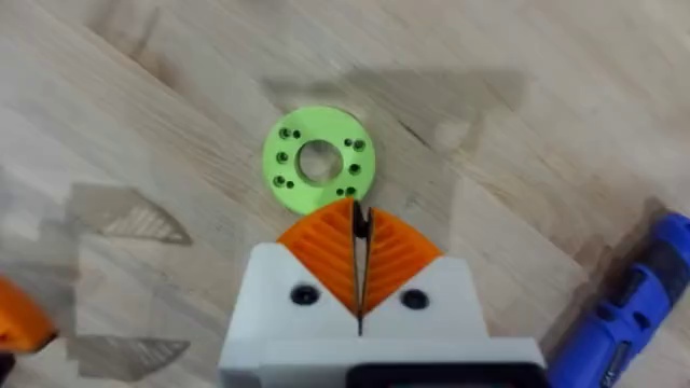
Which of these two is further from the camera: pixel (607, 60), pixel (300, 368)? Reply in plain English. Answer: Pixel (607, 60), by depth.
What distance separates pixel (317, 44) from the camera? Reply in plain English. Answer: It's 0.313 m away.
Along the viewing direction, how far away is pixel (437, 69)? Reply in plain English. Answer: 0.318 m from the camera.
what depth is pixel (362, 86) at
Reply in plain English. Answer: About 0.320 m from the camera.
Looking at this photo, what's the depth of pixel (590, 210)? Reply in plain English. Answer: About 0.344 m.
What's the distance to pixel (500, 218) from the camera position? Reply in plain English. Answer: Somewhere near 0.343 m.
Judging from the image, how far is pixel (300, 368) from pixel (500, 218)? Reply in plain English. Answer: I get 0.284 m.
